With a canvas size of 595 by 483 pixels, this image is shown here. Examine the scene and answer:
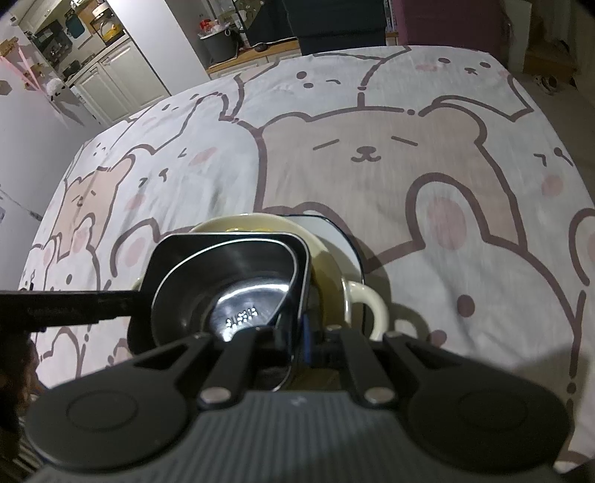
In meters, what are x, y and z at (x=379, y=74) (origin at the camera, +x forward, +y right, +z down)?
(0.389, 0.141, -0.307)

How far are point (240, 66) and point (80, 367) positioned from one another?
7.347 ft

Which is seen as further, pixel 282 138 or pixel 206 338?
pixel 282 138

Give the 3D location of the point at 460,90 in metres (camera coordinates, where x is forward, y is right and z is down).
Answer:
(0.327, 0.259, -0.257)

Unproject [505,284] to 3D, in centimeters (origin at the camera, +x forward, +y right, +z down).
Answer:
(20.6, 19.7, 3.0)

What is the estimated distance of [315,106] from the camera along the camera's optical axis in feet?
1.262

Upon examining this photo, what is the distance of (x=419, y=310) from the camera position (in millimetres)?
224

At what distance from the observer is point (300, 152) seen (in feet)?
1.137

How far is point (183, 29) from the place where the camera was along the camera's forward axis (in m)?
1.444

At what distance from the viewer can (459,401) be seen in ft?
0.161

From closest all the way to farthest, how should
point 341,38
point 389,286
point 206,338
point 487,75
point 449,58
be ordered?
point 206,338
point 389,286
point 487,75
point 449,58
point 341,38

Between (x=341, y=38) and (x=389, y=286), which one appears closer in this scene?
(x=389, y=286)

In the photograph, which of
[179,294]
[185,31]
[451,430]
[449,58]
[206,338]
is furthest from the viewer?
[185,31]

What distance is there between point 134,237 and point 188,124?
0.252 m

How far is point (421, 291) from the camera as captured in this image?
0.755 ft

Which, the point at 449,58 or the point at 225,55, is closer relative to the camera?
the point at 449,58

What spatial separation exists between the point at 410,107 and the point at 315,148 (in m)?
0.155

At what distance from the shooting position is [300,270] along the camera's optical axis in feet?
0.526

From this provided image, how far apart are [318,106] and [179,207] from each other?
257mm

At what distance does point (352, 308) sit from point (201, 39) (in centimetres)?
233.0

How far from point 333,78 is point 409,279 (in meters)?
0.375

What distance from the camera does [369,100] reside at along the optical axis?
0.362 metres

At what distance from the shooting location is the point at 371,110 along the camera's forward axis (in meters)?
0.351
